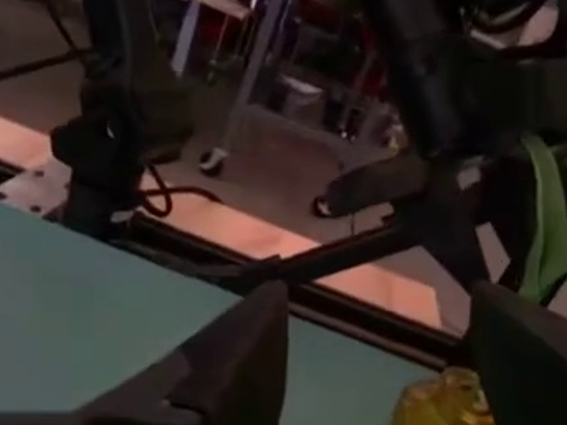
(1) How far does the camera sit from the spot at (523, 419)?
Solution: 0.080 metres
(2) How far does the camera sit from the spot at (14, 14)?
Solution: 3.600 metres
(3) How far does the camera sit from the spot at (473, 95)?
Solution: 0.291 metres
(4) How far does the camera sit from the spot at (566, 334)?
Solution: 0.076 metres
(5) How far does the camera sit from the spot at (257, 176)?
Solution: 2.751 metres
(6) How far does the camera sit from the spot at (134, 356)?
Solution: 0.387 metres
